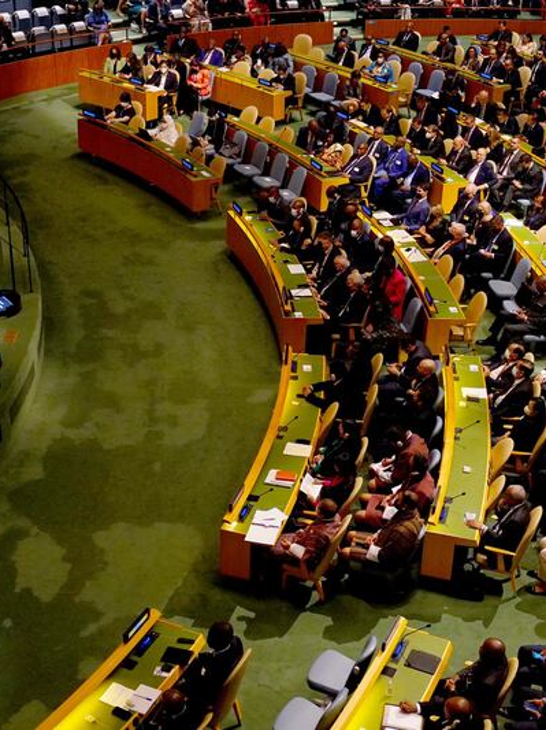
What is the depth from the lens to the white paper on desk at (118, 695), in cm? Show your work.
Opposite edges: (102, 693), (127, 705)
True span parallel to the image plane ~ 20.6 cm
Apparent span = sqrt((127 - 102)**2 + (705 - 693)**2) = 28 px
Focal length ~ 1050 px
Depth = focal length * true span / apparent span = 1050 * 20.6 / 28 = 772.5 cm
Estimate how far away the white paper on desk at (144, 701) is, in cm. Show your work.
Opposite edges: (152, 687), (134, 712)
True span parallel to the image plane ~ 22.9 cm
Apparent span = sqrt((152 - 134)**2 + (712 - 687)**2) = 31 px
Depth = focal length * true span / apparent span = 1050 * 22.9 / 31 = 775.6 cm
